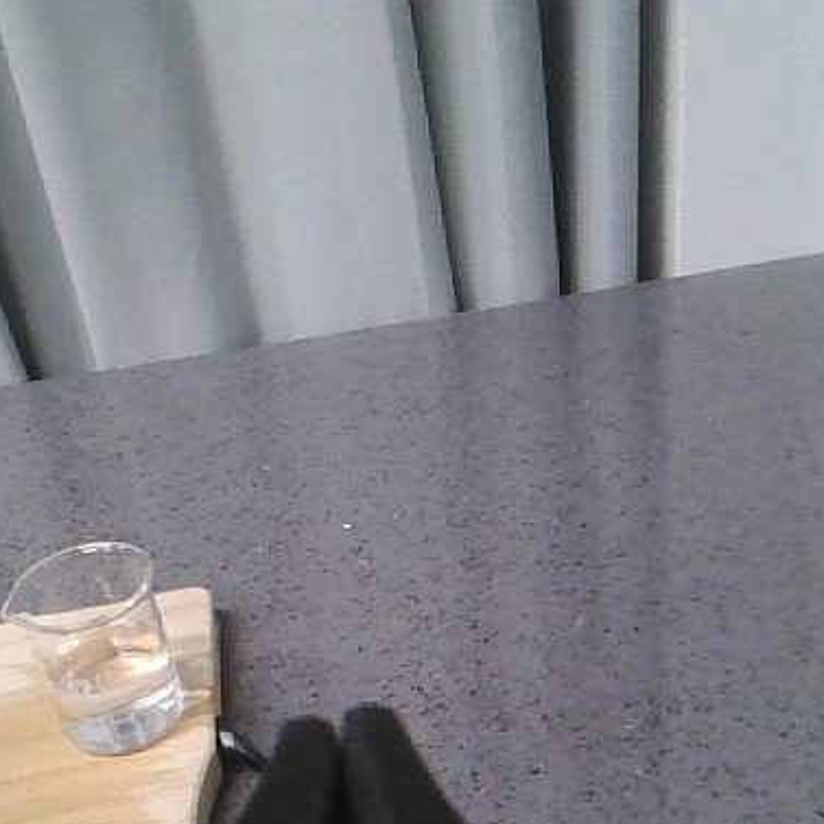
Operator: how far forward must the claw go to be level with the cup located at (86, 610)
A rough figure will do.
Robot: 23 cm
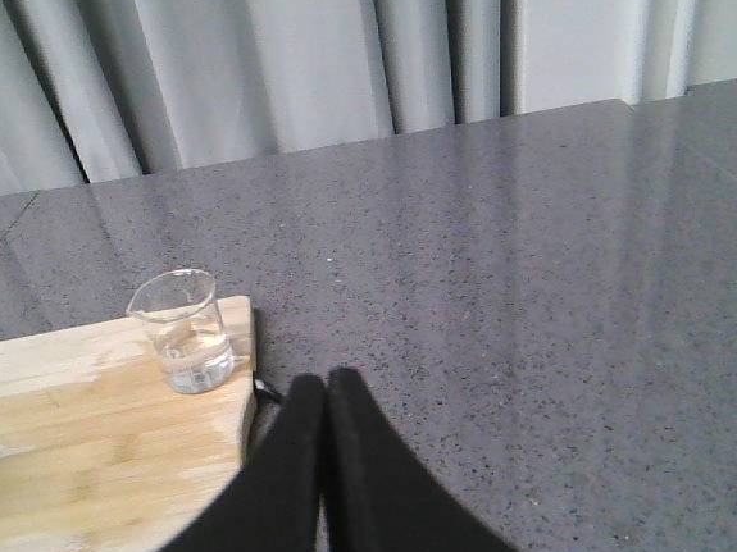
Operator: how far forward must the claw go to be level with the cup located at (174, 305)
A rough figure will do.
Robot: 24 cm
